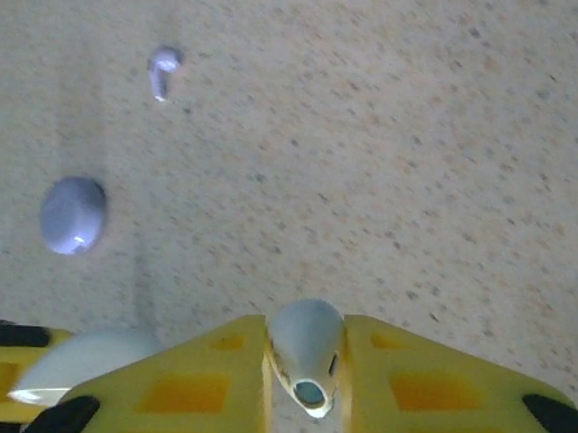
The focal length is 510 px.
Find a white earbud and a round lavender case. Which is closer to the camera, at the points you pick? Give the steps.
White earbud: pixel (307, 347), depth ≈ 8.0 cm
Round lavender case: pixel (72, 213), depth ≈ 31.2 cm
Depths: 8.0 < 31.2
Closer to the camera: white earbud
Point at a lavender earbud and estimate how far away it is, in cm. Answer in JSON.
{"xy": [164, 73], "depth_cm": 31.9}
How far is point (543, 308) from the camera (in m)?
0.181
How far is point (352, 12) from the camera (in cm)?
25.4
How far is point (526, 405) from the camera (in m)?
0.060
